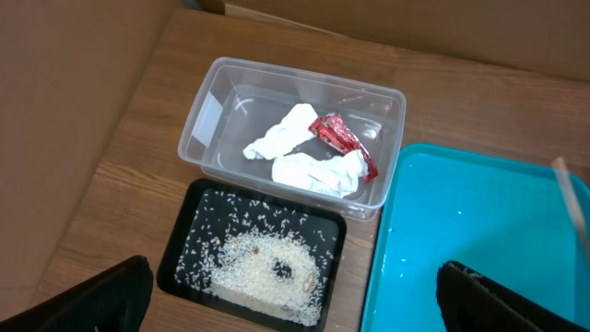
what sideways move puts the gripper in line with the red wrapper? Round it. Write numbers in words.
Two inches right.
is the white napkin at (x=288, y=134) on the gripper's right side
Reply YES or NO.
NO.
distance camera the red wrapper
Round it. Write numbers in words.
Twenty inches.
From the tips of the fingers, how far forward along the approach axis is the white napkin at (x=288, y=134)? Round it. Write numbers in words.
Sixteen inches.
